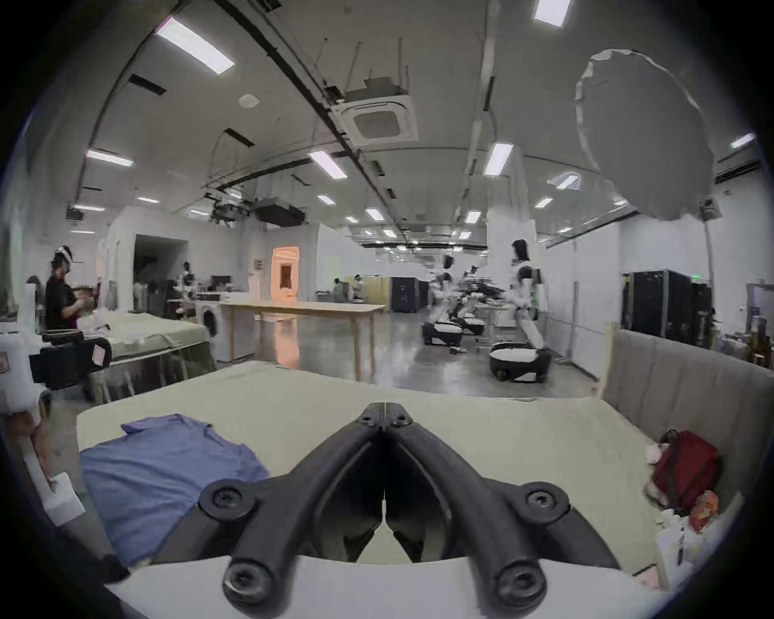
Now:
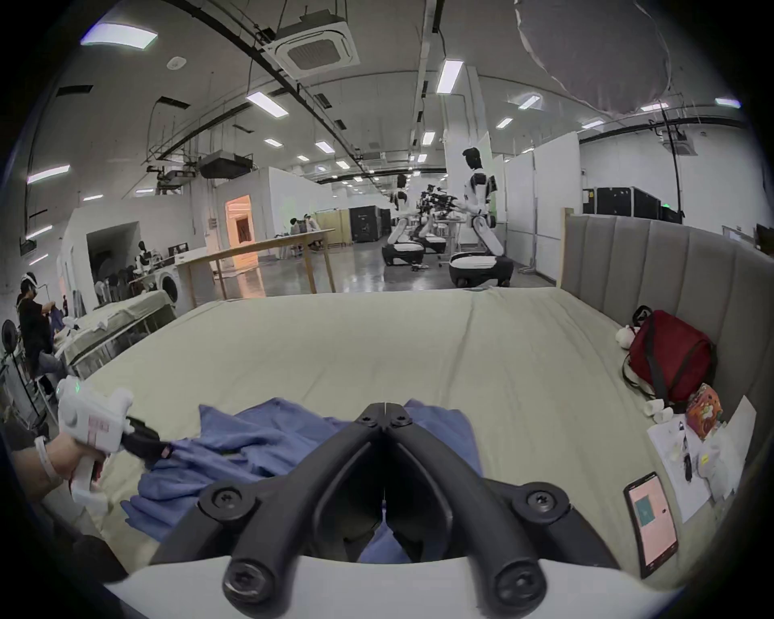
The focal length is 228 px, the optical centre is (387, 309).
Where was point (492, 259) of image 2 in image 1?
[533, 352]
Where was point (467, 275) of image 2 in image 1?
[506, 367]
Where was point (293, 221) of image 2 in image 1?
[336, 281]
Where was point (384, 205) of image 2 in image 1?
[423, 277]
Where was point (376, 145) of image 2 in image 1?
[422, 217]
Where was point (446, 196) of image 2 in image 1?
[493, 287]
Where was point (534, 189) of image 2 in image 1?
[575, 278]
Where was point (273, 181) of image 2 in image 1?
[322, 238]
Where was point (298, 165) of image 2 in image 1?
[346, 225]
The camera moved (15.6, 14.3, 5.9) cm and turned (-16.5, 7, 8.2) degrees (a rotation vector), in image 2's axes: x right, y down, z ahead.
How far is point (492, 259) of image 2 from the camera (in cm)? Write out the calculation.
Same point in image 1: (533, 352)
Lens distortion: too large to triangulate
Estimated depth ≈ 221.3 cm
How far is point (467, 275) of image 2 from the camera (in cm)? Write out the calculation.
Same point in image 1: (506, 367)
Lens distortion: too large to triangulate
Estimated depth ≈ 229.3 cm
